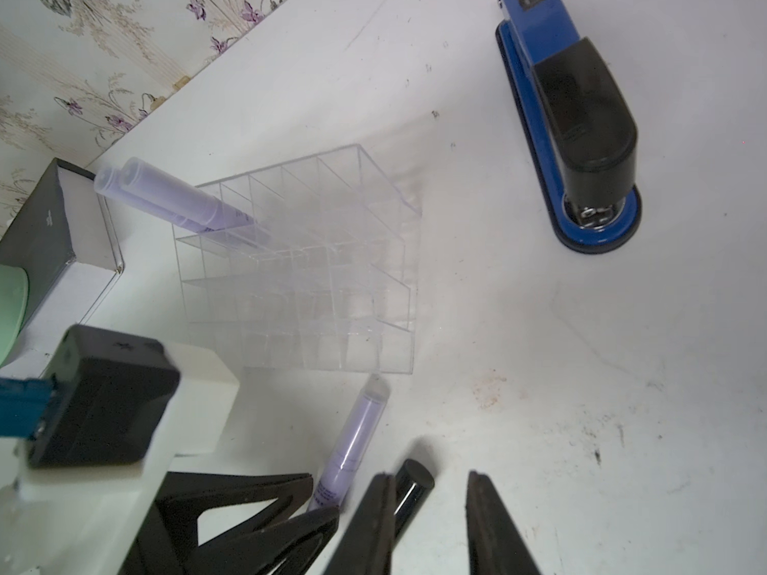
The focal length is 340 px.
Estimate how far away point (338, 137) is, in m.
0.273
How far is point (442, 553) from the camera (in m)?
0.178
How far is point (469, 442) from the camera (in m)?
0.184
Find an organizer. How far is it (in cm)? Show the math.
Position in the image: (299, 287)
Edge pixels: (292, 367), (299, 159)
Span in the image = √((299 - 292)² + (367 - 159)²) = 208 px
Actual span ≈ 15.9 cm
Depth = focal length × actual span / span in the image = 340 × 15.9 / 208 = 26.0 cm
